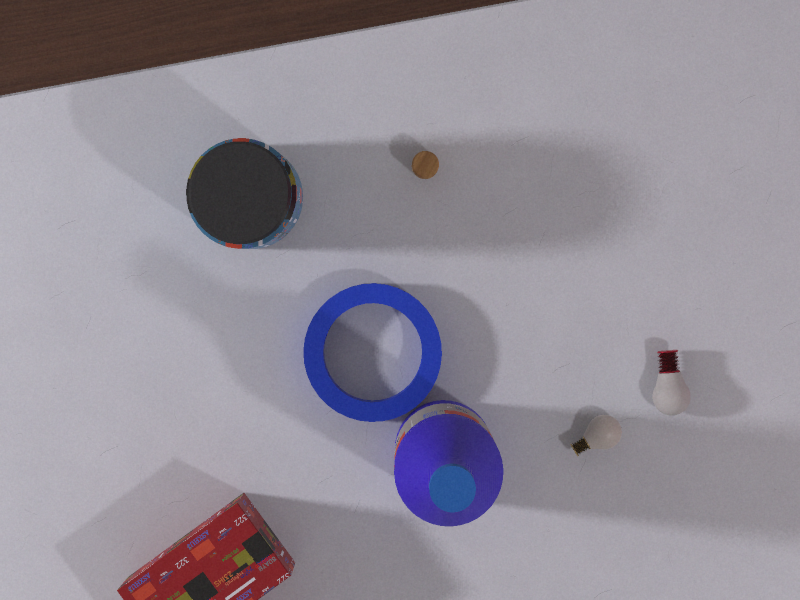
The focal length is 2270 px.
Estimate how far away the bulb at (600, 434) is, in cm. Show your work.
Real span ≈ 4.0 cm
Edges: (574, 451), (618, 423)
Span in the image = √((618 - 574)² + (451 - 423)²) = 52 px
Depth = focal length × real span / span in the image = 2270 × 4.0 / 52 = 174.6 cm
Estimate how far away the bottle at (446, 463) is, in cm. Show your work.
Real span ≈ 7.5 cm
Edges: (394, 463), (502, 463)
Span in the image = 502 - 394 = 108 px
Depth = focal length × real span / span in the image = 2270 × 7.5 / 108 = 157.6 cm
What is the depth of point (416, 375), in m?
1.741
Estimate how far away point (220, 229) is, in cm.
162.6
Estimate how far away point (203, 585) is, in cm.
169.3
